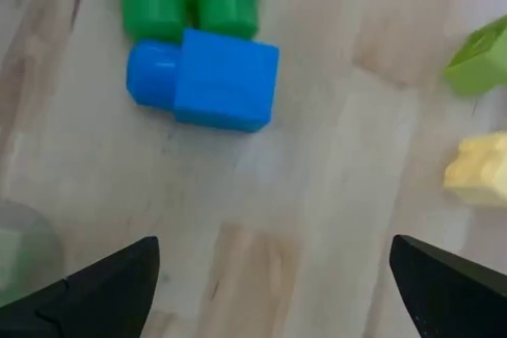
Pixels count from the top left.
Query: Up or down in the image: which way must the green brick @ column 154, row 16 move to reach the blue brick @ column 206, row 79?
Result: down
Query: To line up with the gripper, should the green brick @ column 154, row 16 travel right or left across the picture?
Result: right
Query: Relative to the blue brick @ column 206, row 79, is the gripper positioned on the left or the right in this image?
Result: right
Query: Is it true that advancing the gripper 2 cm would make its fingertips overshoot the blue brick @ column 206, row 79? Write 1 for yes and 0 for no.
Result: 0
